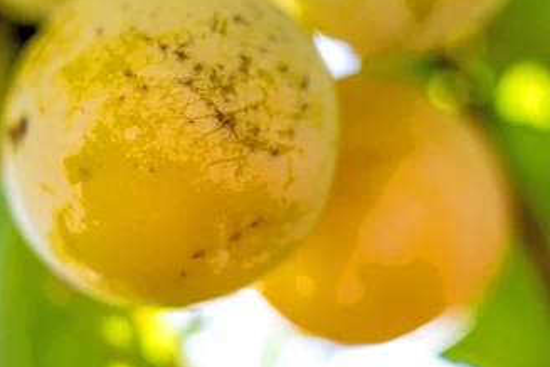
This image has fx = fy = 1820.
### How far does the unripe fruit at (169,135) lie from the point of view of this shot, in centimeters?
That's 16.2 cm.

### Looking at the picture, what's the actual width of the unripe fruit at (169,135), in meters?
About 0.030 m across.

